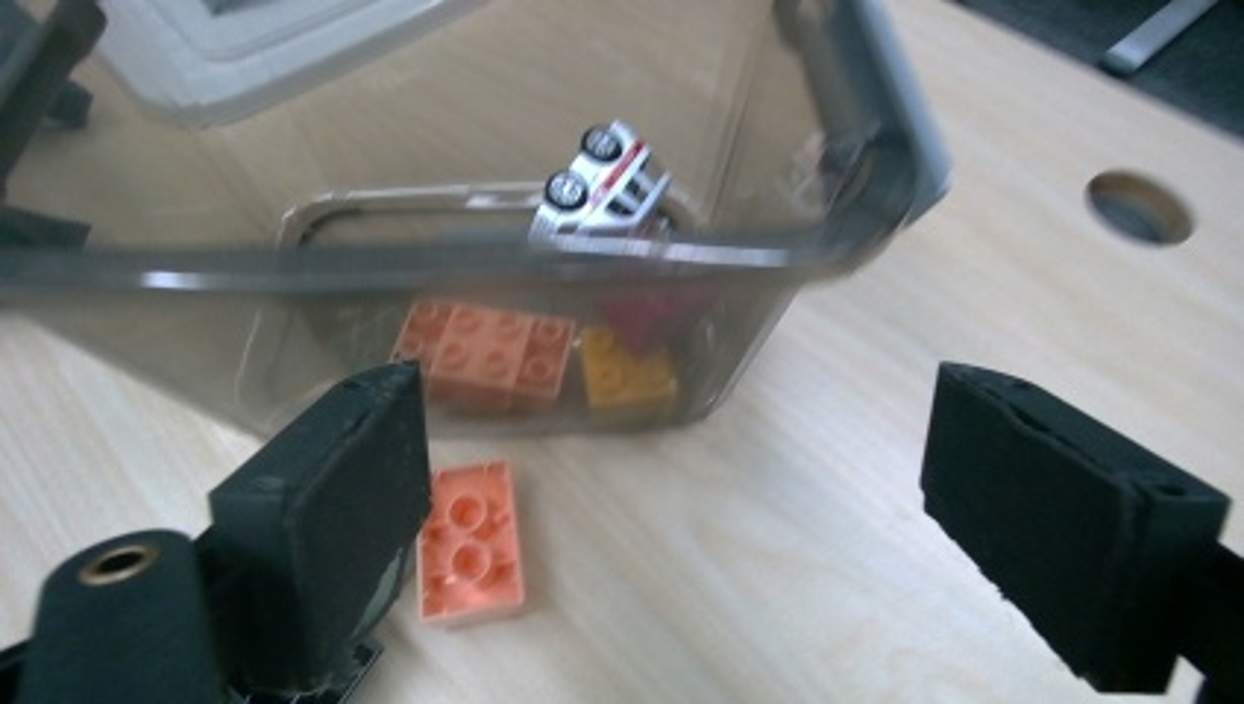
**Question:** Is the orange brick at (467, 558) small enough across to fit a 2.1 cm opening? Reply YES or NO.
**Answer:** NO

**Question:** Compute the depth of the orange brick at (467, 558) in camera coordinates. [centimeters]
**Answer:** about 20.4 cm

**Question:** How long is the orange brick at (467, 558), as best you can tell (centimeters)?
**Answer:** about 4.9 cm

